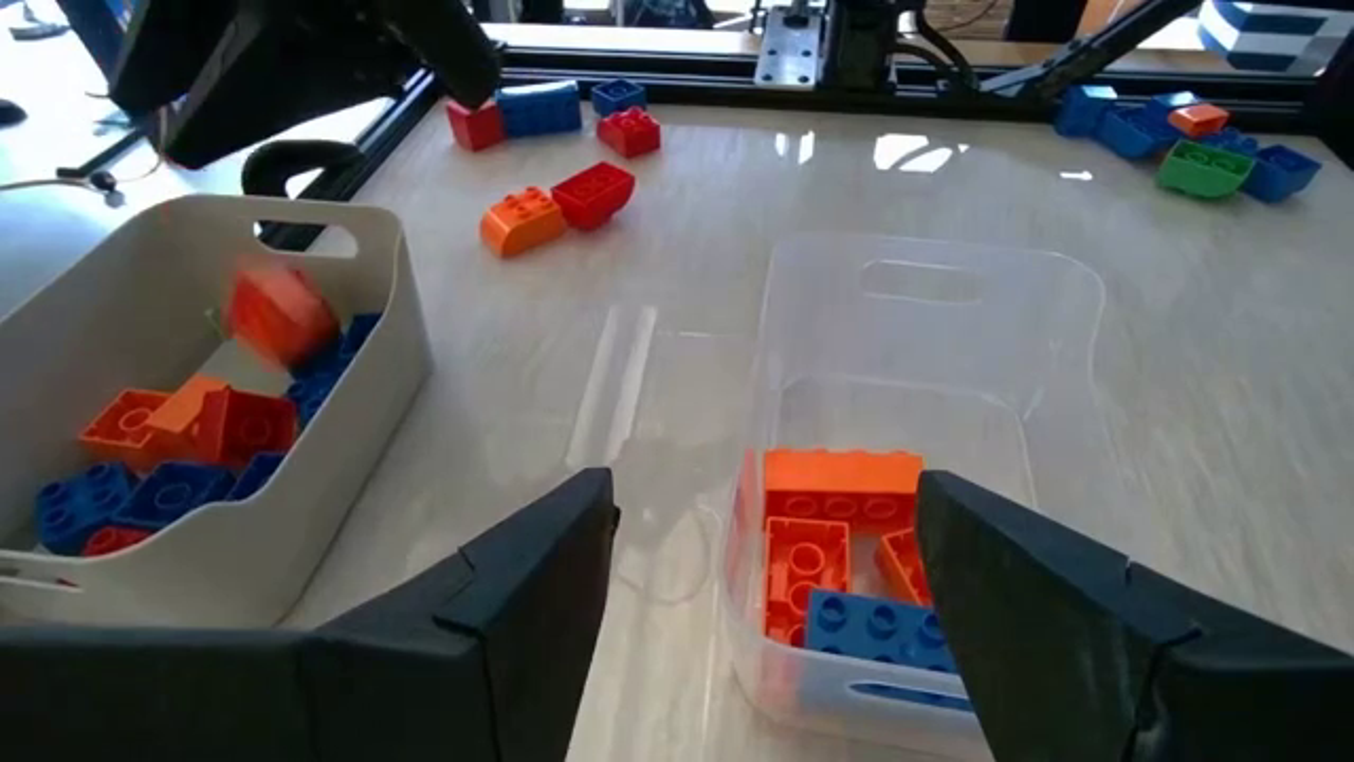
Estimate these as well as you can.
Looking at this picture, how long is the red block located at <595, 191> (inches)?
2.1 inches.

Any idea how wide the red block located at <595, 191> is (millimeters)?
35 millimeters.

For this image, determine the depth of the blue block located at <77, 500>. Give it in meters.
0.284 meters.

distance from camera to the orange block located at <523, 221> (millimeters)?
431 millimeters.

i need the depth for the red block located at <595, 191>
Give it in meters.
0.450 meters.

